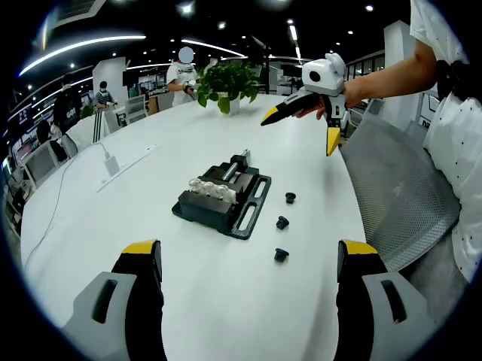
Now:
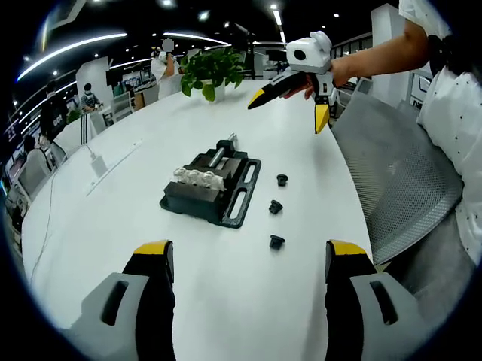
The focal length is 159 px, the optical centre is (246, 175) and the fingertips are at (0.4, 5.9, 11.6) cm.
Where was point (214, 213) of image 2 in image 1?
[224, 224]
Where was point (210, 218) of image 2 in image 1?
[220, 228]
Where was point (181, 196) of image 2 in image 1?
[194, 205]
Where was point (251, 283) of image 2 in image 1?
[254, 291]
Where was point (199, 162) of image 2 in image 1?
[213, 174]
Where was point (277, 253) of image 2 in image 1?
[280, 265]
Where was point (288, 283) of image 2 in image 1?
[289, 293]
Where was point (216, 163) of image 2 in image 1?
[229, 177]
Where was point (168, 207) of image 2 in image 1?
[180, 213]
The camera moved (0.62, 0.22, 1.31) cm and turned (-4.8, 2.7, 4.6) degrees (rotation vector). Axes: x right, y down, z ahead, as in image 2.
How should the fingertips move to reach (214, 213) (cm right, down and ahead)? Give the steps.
In image 1: (224, 224)
Lens distortion: small
With the camera's turn undone = (224, 224) rotated by (4.8, -2.7, -4.6) degrees = (220, 212)
Shift in x = 220 − 214 = 6 px, too small to triangulate
Estimated depth ≈ 19.1 cm
Right of the camera ≈ -4.0 cm
Down from the camera ≈ 4.8 cm
Offset = (right, down, depth) − fingertips = (-4.0, 4.8, 19.1) − (0.4, 5.9, 11.6) = (-4.4, -1.1, 7.5) cm
Would closing now pinch that exact spot? no
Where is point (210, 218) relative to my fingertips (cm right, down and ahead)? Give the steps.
In image 1: (220, 228)
Lens distortion: small
With the camera's turn undone = (220, 228) rotated by (4.8, -2.7, -4.6) degrees = (217, 216)
Shift in x = 217 − 210 = 7 px, too small to triangulate
Estimated depth ≈ 19.9 cm
Right of the camera ≈ -4.7 cm
Down from the camera ≈ 5.6 cm
Offset = (right, down, depth) − fingertips = (-4.7, 5.6, 19.9) − (0.4, 5.9, 11.6) = (-5.1, -0.3, 8.3) cm
Would closing now pinch that exact spot? no
